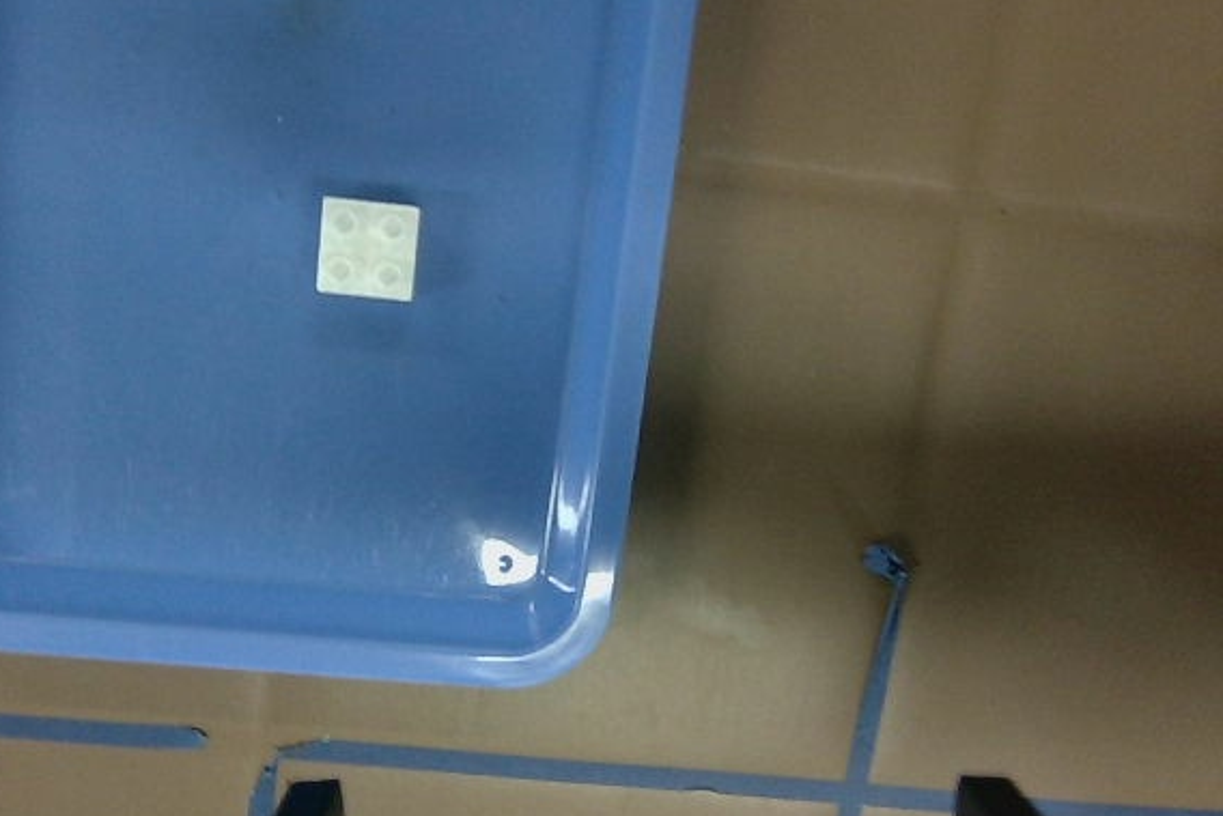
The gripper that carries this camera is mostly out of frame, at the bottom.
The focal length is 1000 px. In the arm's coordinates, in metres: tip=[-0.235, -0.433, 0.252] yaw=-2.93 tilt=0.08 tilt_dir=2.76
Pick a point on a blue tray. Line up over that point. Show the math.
Blue tray: pixel (162, 451)
Where the gripper would land: (574, 493)
Gap right in the image ≈ -0.154 m
Gap up in the image ≈ 0.019 m
Image right, in the arm's axes = (cos(yaw), sin(yaw)) = (cos(-2.93), sin(-2.93)) = (-0.978, -0.210)
Image up, in the arm's axes = (-sin(yaw), cos(yaw)) = (0.210, -0.978)
Move = gap right * image right + gap up * image up = -0.154 * (-0.978, -0.210) + 0.019 * (0.210, -0.978) = (0.155, 0.014) m
New position = tip + move = (-0.235, -0.433) + (0.155, 0.014) = (-0.080, -0.419) m
Length of the move = sqrt(0.155^2 + 0.014^2) = 0.156 m
Lined up before the move (within 0.02 m)? 0.156 >= 0.02, so no
